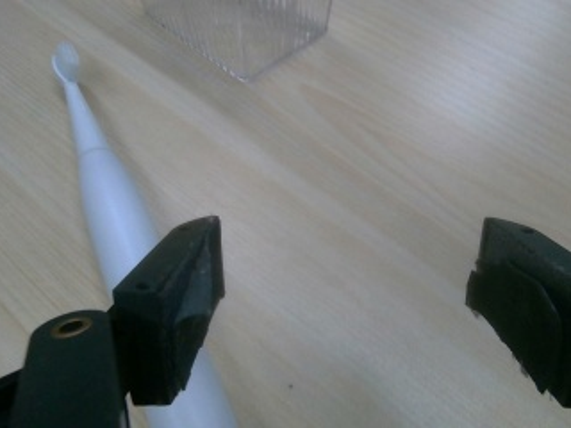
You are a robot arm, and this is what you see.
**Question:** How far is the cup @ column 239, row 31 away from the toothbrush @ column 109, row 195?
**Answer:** 10.7 centimetres

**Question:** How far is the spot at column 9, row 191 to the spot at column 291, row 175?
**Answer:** 13.6 centimetres

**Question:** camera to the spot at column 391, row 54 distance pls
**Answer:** 25.5 centimetres

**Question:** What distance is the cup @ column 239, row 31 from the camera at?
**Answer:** 20.5 centimetres

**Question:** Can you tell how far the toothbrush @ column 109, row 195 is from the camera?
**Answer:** 17.7 centimetres

